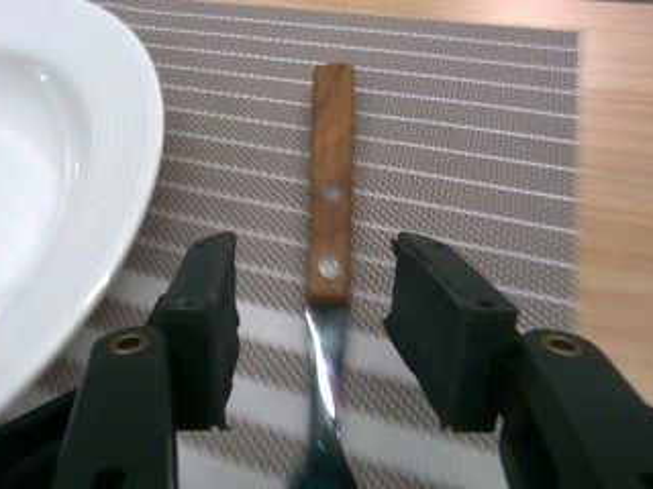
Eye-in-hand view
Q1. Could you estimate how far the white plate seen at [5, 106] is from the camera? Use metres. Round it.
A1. Estimated at 0.19 m.

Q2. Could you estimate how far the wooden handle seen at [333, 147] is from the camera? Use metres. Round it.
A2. Estimated at 0.16 m.

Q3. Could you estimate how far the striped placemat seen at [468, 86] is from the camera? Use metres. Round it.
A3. Estimated at 0.18 m.

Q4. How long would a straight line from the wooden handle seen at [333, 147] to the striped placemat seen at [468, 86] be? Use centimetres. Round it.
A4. Close to 7 cm.

